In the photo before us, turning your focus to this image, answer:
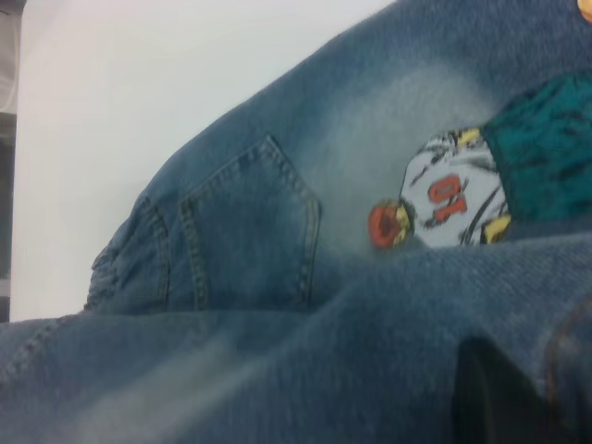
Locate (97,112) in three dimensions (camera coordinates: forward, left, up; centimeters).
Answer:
(59.9, 20.4, 12.1)

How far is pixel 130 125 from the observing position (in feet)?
1.80

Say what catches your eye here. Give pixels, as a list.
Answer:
- stitched back pocket [245, 231]

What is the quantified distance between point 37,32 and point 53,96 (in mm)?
104

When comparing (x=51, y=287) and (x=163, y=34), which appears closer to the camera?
(x=163, y=34)

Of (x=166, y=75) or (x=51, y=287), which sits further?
(x=51, y=287)

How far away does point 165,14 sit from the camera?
0.51 meters

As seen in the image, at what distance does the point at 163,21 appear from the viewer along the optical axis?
1.674ft

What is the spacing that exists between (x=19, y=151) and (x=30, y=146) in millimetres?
37

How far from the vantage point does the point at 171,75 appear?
49.6 centimetres

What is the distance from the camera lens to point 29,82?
74.1 centimetres

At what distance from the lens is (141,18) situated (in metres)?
0.54

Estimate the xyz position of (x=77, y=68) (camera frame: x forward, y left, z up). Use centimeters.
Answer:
(63.8, 24.0, 17.8)

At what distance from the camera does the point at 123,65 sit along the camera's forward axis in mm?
560

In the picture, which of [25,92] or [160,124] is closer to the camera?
[160,124]

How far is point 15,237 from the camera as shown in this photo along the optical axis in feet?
2.53

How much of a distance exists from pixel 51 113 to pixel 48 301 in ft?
0.75

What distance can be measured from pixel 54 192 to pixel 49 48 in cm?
17.9
